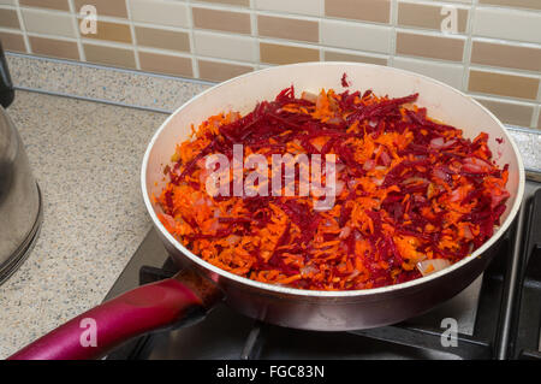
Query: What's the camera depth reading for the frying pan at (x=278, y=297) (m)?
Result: Roughly 0.616 m from the viewpoint.
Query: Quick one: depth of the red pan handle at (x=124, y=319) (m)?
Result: That's 0.604 m.
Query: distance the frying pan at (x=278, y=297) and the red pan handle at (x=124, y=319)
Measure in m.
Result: Somewhere around 0.100 m.
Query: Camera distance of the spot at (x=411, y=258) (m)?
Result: Approximately 0.666 m.
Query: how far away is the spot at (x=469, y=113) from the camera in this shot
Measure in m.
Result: Looks like 0.766 m.
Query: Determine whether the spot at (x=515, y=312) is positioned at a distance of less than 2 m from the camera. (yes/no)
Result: yes
